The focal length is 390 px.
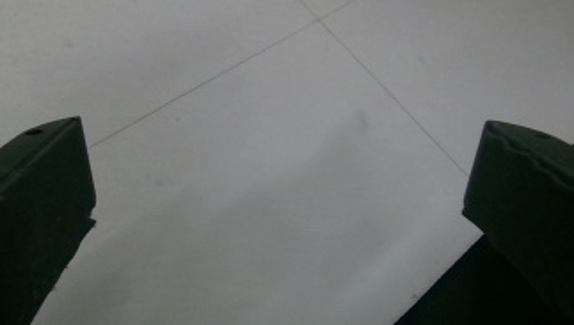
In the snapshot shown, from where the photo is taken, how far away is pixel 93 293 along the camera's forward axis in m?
0.111

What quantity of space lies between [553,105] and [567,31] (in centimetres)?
5.0

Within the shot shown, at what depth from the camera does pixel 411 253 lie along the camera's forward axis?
13.8 cm

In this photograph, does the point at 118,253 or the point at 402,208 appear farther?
the point at 402,208

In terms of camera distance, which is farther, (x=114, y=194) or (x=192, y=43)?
(x=192, y=43)

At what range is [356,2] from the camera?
0.591ft

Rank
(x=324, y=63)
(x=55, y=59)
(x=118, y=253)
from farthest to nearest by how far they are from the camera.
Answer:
(x=324, y=63)
(x=55, y=59)
(x=118, y=253)

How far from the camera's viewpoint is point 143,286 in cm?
11.4

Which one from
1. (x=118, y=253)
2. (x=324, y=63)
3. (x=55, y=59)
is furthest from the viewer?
(x=324, y=63)

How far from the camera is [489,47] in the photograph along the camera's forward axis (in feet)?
0.612

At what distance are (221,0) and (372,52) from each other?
6.9 centimetres

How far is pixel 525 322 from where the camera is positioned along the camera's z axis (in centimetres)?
13.5

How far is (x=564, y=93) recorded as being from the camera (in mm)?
184

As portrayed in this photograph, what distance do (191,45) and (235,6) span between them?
2.9cm

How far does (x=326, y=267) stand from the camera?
0.130 meters

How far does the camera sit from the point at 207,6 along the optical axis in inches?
6.39

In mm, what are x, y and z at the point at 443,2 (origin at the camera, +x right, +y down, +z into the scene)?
(74, -77, 192)

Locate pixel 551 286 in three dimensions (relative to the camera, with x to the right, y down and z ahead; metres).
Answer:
(0.047, 0.022, 0.072)

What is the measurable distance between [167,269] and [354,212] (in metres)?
0.067

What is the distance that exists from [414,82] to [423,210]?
0.057 meters

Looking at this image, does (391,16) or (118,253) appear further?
(391,16)

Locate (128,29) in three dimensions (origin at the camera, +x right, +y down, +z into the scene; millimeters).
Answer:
(-63, -53, 150)
